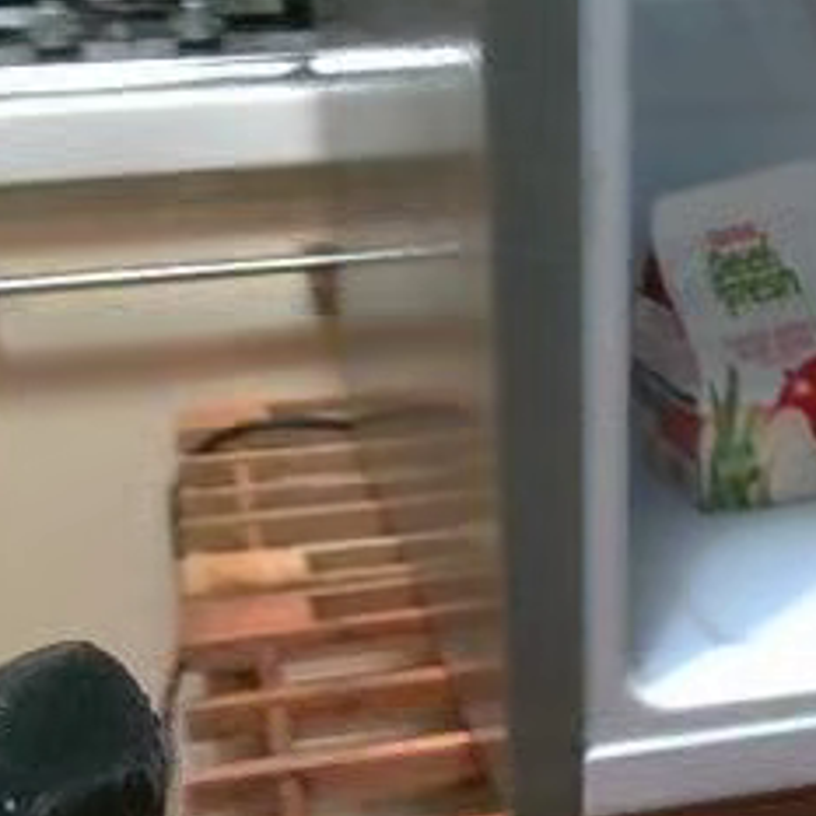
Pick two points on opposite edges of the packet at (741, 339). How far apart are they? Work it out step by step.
Real span ≈ 11.6 cm
Edge pixels: (711, 187), (774, 503)
Span in the image = √((774 − 711)² + (503 − 187)²) = 322 px
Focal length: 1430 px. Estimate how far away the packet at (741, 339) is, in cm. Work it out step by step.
Depth = focal length × real span ÷ span in the image = 1430 × 11.6 ÷ 322 = 51.5 cm
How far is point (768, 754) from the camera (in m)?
0.422
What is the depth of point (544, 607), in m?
0.385
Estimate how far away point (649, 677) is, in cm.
42.6
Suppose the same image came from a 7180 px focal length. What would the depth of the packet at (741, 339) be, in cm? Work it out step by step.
Depth = focal length × real span ÷ span in the image = 7180 × 11.6 ÷ 322 = 258.7 cm
